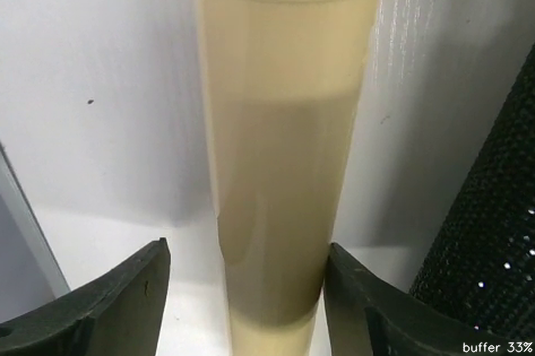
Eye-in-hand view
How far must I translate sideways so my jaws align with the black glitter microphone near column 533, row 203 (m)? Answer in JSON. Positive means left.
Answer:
{"left_m": -0.061}
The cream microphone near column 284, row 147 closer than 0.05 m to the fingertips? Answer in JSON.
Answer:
{"estimate": false}
